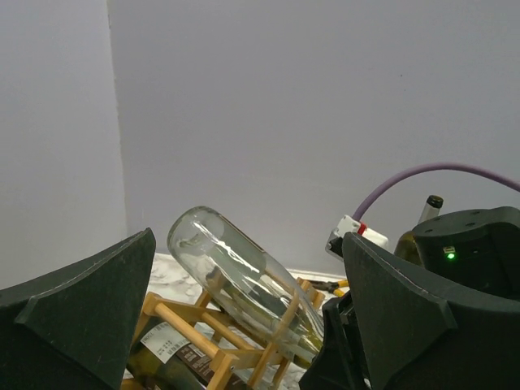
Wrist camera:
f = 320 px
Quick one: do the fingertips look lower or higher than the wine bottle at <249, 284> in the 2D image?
higher
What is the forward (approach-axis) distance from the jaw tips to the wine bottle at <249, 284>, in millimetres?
75 millimetres
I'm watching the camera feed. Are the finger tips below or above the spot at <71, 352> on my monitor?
above
